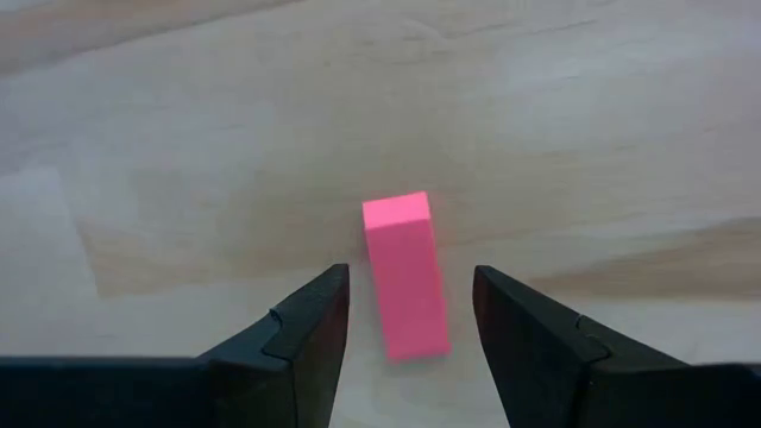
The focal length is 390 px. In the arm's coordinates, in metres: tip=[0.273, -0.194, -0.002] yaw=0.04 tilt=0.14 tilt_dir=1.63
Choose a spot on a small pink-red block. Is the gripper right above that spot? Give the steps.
Small pink-red block: pixel (398, 255)
Spot straight below the gripper: (417, 278)
Error right in the picture: about -0.006 m
Error up in the picture: about 0.007 m
Picture right, in the arm's axes = (cos(yaw), sin(yaw)) = (cos(0.04), sin(0.04)) = (0.999, 0.040)
Picture up, in the arm's axes = (-sin(yaw), cos(yaw)) = (-0.040, 0.999)
Move = error right * picture right + error up * picture up = -0.006 * (0.999, 0.040) + 0.007 * (-0.040, 0.999) = (-0.006, 0.007) m
Target = tip + move = (0.273, -0.194) + (-0.006, 0.007) = (0.267, -0.187) m
Distance to move = sqrt((-0.006)^2 + 0.007^2) = 0.009 m
Lined up (within 0.02 m)? 0.009 < 0.02, so yes
